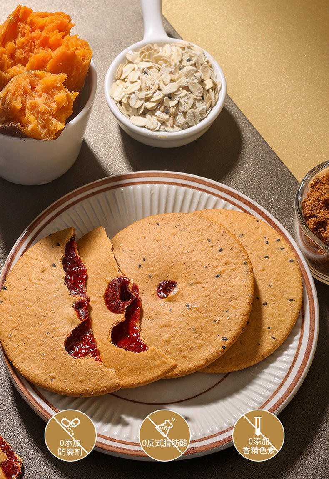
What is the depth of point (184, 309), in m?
0.523
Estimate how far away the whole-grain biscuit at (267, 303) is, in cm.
53.1
